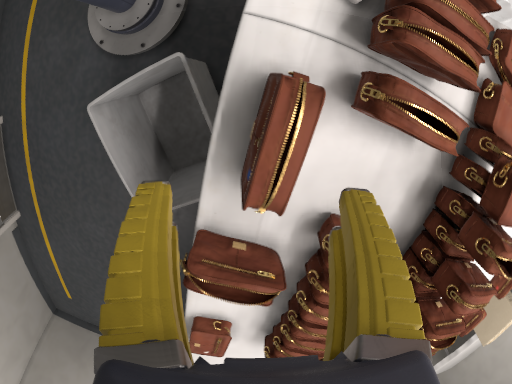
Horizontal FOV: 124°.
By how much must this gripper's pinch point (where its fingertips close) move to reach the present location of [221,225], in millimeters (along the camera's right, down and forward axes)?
(-70, 53, 328)

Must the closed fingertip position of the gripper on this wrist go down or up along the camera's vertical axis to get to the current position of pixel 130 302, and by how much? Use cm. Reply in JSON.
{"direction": "down", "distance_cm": 1.8}

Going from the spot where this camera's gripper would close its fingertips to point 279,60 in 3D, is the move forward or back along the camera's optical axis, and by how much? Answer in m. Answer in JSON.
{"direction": "forward", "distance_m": 0.184}

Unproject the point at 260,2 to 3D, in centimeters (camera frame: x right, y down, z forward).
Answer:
(0.7, -29.1, 28.3)

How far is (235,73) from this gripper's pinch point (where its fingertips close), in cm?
28.0

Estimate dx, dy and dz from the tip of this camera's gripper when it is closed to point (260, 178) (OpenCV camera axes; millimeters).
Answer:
(5, -32, 147)

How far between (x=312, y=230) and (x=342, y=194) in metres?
0.36

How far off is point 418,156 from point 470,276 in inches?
11.58

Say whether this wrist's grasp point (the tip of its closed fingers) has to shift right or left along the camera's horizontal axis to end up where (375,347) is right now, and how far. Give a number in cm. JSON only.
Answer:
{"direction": "right", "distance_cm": 3.2}

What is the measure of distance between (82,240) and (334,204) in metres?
1.83

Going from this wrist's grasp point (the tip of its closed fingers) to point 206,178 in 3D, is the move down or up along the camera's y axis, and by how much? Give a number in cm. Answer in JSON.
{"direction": "up", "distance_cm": 4.0}

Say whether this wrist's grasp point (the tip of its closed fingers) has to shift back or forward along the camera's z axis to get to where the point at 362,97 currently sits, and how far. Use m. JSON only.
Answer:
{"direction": "forward", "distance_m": 0.145}

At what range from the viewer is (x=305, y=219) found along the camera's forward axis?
47.2cm

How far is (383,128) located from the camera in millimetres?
383

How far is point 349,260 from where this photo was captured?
0.308ft

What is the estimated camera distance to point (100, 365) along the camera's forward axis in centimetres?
3.8

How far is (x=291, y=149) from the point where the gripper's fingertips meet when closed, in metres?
0.15

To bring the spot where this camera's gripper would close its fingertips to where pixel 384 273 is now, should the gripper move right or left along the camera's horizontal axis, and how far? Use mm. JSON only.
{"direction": "right", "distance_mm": 48}

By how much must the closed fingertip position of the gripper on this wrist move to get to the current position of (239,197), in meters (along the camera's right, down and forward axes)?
(-0.031, -0.005, 0.298)

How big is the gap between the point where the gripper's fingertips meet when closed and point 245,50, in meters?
0.29
